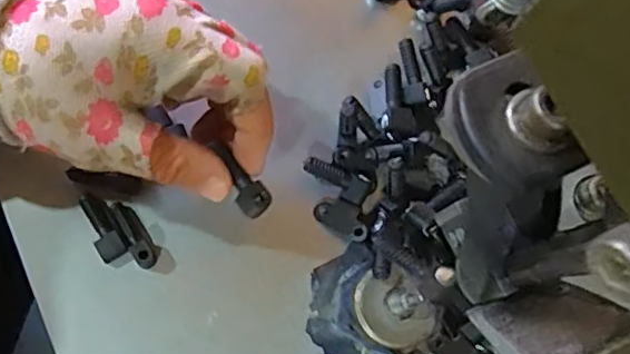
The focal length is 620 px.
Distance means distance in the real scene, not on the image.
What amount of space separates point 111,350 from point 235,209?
90mm

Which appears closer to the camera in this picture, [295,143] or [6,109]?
[6,109]

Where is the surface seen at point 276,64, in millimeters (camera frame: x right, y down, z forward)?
(-22, -62, 344)

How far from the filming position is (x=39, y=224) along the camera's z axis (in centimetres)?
29.9

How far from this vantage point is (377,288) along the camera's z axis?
298 millimetres

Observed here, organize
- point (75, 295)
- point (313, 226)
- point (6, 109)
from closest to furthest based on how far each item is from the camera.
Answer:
point (6, 109), point (75, 295), point (313, 226)

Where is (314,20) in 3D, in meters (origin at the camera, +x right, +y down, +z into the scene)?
(-0.002, -0.090, 0.361)

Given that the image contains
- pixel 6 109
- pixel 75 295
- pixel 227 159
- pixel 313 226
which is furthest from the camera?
pixel 313 226

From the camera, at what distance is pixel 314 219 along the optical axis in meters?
0.321

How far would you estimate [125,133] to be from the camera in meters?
0.224

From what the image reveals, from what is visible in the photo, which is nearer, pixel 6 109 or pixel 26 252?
pixel 6 109

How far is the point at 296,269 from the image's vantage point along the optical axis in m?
0.310

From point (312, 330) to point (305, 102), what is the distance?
4.75 inches

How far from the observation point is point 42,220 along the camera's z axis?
0.982ft

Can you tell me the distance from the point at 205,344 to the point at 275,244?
6.0cm

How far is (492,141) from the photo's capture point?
0.121m

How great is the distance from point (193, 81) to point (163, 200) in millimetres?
104

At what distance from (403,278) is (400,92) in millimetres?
98

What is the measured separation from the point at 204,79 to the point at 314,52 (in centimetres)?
14.1

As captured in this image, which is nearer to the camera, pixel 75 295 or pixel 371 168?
pixel 75 295

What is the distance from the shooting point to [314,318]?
0.304 meters

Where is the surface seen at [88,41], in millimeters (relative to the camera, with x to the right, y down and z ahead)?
(-80, -47, 211)

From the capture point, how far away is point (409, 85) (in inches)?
13.25
